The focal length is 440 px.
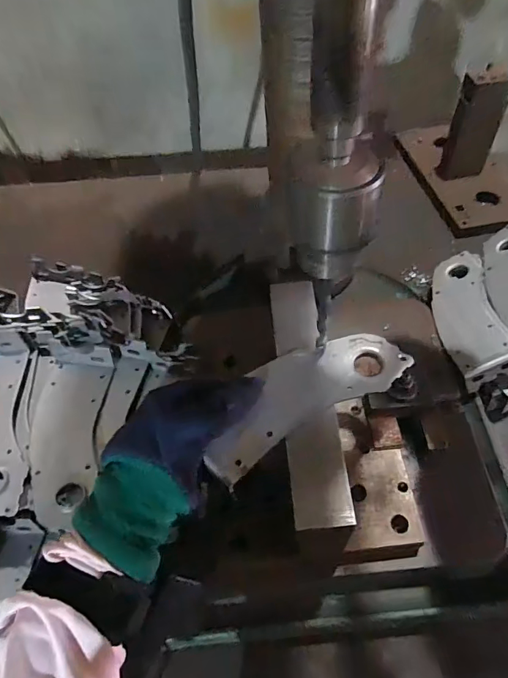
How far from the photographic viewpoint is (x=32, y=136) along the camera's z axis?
117.3 cm

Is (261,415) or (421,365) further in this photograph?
(421,365)

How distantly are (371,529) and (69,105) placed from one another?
1206 millimetres

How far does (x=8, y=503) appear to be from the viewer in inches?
14.68

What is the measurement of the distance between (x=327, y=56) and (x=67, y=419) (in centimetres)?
38.4

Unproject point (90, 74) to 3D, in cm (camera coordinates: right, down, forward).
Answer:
(-38.1, -62.3, 110.0)

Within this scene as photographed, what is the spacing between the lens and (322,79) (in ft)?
0.61

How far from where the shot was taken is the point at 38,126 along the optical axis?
3.804 feet

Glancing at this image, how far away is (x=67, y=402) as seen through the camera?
448mm

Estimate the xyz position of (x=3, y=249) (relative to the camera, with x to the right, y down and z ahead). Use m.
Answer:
(-0.383, -0.135, 0.716)

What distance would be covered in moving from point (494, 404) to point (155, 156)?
110.2 centimetres

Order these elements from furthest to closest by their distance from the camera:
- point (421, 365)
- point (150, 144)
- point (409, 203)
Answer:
point (150, 144)
point (409, 203)
point (421, 365)

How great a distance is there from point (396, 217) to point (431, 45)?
616mm

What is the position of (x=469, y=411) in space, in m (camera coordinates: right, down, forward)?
(0.234, 0.080, 0.457)

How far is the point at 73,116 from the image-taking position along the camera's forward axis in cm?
116.6

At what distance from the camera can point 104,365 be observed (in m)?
0.47

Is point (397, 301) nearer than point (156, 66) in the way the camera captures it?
Yes

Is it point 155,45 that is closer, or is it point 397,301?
point 397,301

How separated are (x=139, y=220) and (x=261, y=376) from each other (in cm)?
48.0

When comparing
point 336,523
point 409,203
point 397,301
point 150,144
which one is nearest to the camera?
point 336,523

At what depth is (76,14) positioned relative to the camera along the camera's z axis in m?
1.01

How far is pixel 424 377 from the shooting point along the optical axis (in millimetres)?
480

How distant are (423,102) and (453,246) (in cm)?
64.8
